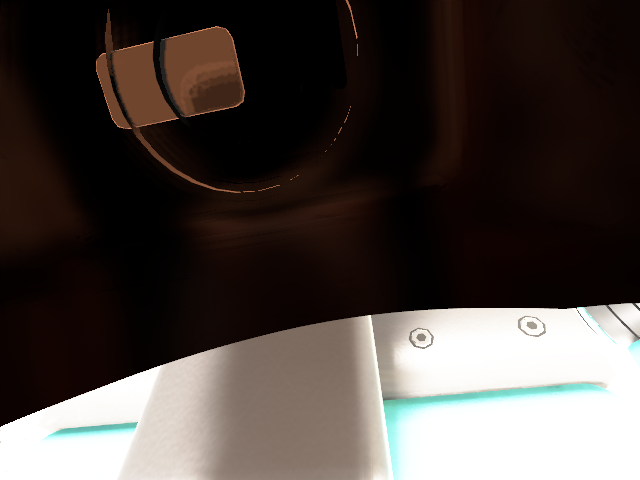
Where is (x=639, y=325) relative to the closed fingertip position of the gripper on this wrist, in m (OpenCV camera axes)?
(0.452, 0.142, 0.326)

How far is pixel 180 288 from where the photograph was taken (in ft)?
0.10

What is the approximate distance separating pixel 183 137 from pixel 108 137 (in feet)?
0.04

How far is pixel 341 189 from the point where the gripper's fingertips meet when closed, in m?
0.10

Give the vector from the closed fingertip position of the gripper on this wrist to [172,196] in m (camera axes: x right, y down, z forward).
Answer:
(-0.027, 0.013, -0.095)

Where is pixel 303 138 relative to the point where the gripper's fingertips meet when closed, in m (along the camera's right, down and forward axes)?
(-0.003, 0.004, -0.099)

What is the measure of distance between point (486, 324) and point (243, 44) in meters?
0.07

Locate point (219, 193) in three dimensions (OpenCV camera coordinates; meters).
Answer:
(-0.018, -0.008, 0.062)

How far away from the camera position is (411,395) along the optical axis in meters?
0.06

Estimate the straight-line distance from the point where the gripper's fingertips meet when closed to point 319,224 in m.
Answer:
0.11

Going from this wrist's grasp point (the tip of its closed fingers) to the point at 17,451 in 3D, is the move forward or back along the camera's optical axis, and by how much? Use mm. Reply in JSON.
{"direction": "forward", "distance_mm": 1897}

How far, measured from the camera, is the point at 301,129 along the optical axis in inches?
2.29

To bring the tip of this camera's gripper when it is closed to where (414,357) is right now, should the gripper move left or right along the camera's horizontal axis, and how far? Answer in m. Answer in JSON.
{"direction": "right", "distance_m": 0.018}

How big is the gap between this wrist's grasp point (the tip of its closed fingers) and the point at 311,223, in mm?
110

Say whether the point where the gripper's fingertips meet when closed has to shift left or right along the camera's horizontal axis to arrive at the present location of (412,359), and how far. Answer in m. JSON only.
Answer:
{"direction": "right", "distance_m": 0.018}

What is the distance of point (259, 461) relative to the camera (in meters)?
0.04

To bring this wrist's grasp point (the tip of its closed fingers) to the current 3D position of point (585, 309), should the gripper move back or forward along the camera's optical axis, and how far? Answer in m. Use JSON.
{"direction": "forward", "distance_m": 0.372}

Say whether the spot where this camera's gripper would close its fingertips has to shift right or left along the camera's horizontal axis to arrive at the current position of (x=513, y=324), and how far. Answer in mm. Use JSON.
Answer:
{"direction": "right", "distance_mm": 38}

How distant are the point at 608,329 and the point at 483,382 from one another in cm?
60.7
